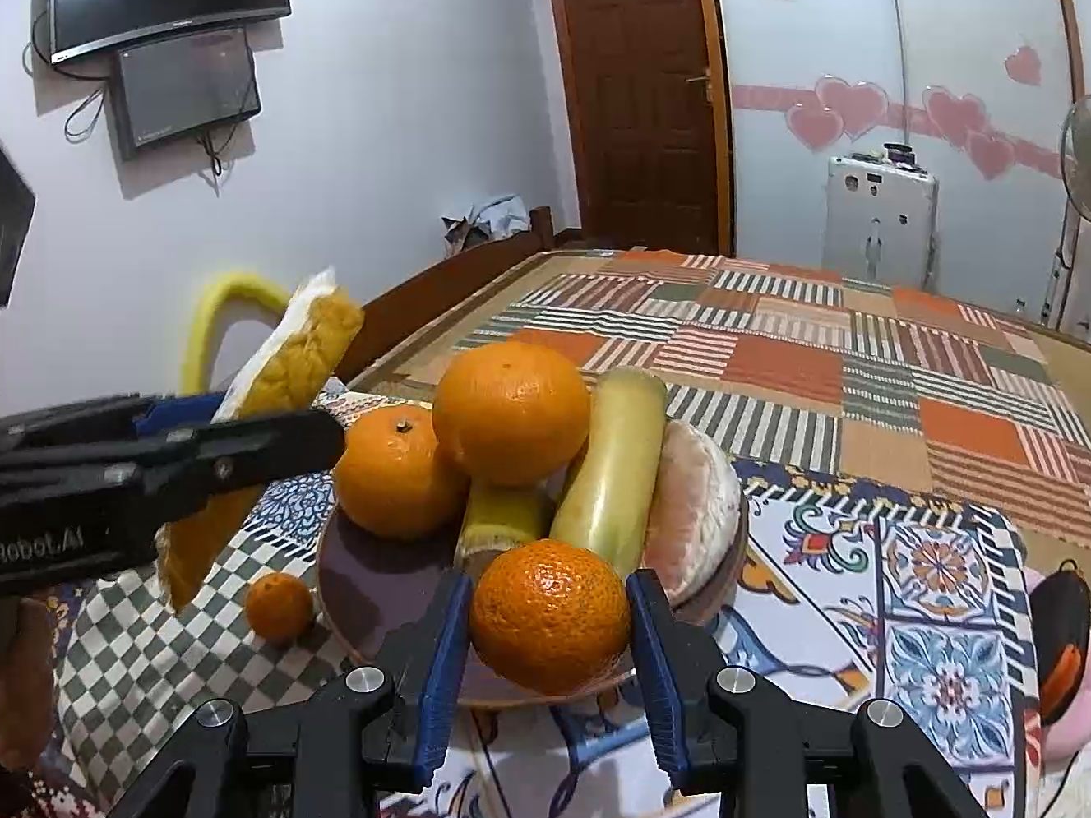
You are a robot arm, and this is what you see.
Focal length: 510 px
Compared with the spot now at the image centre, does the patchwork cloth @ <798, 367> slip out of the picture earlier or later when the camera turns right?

later

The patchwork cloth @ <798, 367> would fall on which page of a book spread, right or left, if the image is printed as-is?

right

